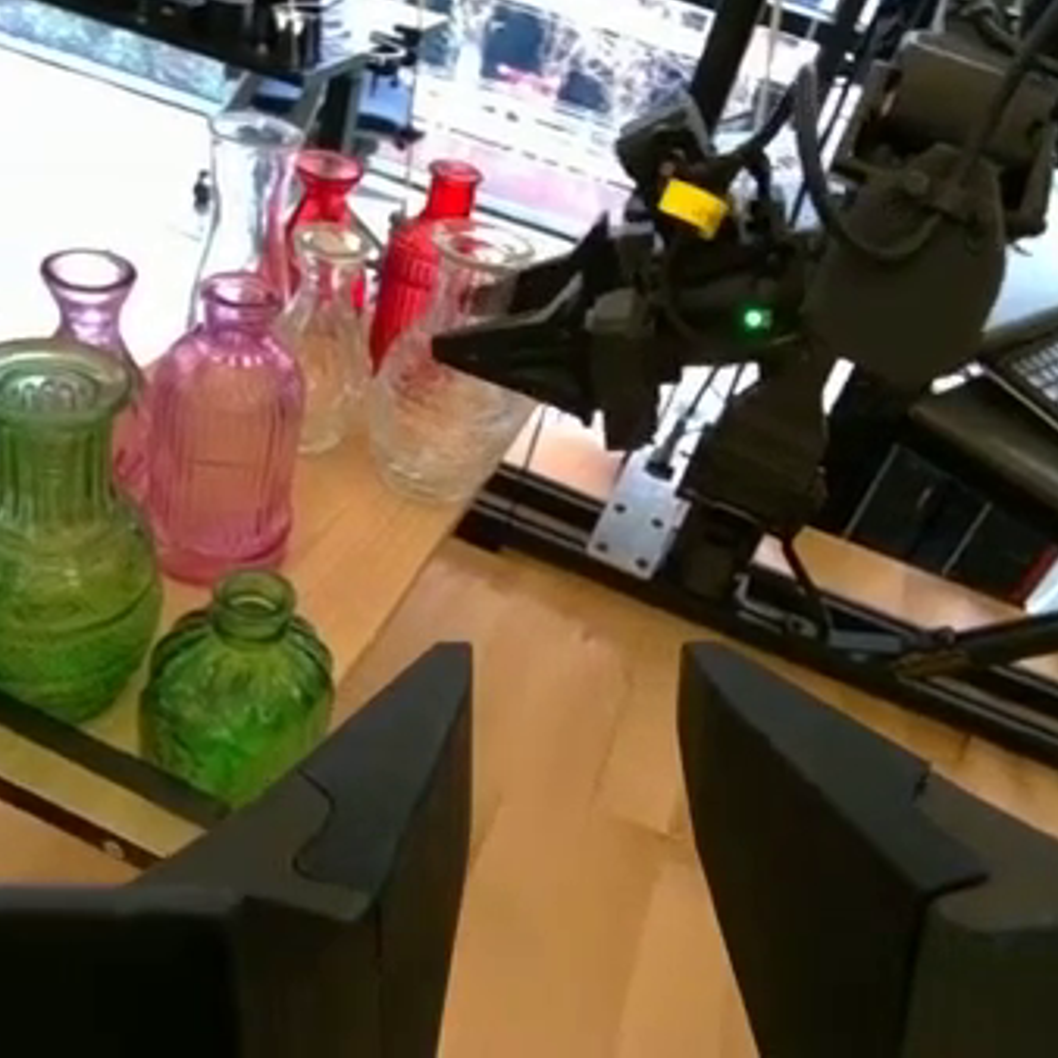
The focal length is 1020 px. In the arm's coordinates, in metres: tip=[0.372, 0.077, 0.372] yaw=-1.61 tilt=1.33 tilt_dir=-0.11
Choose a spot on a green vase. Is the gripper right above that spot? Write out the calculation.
Green vase: at (236, 696)
Spot straight below the gripper: below the picture
Error right in the picture: about -0.048 m
Error up in the picture: about 0.155 m
Picture right, in the arm's axes = (cos(yaw), sin(yaw)) = (cos(-1.61), sin(-1.61)) = (-0.039, -0.999)
Picture up, in the arm's axes = (-sin(yaw), cos(yaw)) = (0.999, -0.039)
Move = error right * picture right + error up * picture up = -0.048 * (-0.039, -0.999) + 0.155 * (0.999, -0.039) = (0.157, 0.042) m
Goal = tip + move = (0.372, 0.077) + (0.157, 0.042) = (0.529, 0.119) m
Distance to move = sqrt(0.157^2 + 0.042^2) = 0.163 m
Lined up (within 0.02 m)? 0.163 >= 0.02, so no
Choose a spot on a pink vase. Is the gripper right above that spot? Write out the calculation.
Pink vase: at (223, 380)
Spot straight below the gripper: below the picture
Error right in the picture: about -0.080 m
Error up in the picture: about 0.267 m
Picture right, in the arm's axes = (cos(yaw), sin(yaw)) = (cos(-1.61), sin(-1.61)) = (-0.039, -0.999)
Picture up, in the arm's axes = (-sin(yaw), cos(yaw)) = (0.999, -0.039)
Move = error right * picture right + error up * picture up = -0.080 * (-0.039, -0.999) + 0.267 * (0.999, -0.039) = (0.270, 0.070) m
Goal = tip + move = (0.372, 0.077) + (0.270, 0.070) = (0.642, 0.147) m
Distance to move = sqrt(0.270^2 + 0.070^2) = 0.279 m
Lined up (within 0.02 m)? 0.279 >= 0.02, so no
